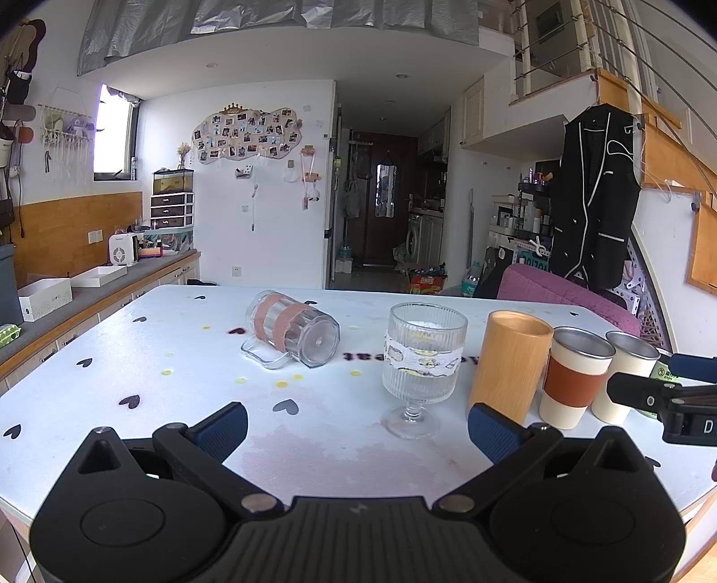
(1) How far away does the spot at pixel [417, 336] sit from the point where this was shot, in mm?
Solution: 262 mm
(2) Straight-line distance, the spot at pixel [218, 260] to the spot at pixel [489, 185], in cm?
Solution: 229.3 cm
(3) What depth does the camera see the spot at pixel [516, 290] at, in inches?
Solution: 47.8 in
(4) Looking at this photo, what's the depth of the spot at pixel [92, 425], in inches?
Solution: 10.4 in
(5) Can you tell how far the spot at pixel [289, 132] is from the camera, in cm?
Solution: 225.4 cm
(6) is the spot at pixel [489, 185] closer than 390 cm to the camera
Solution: yes
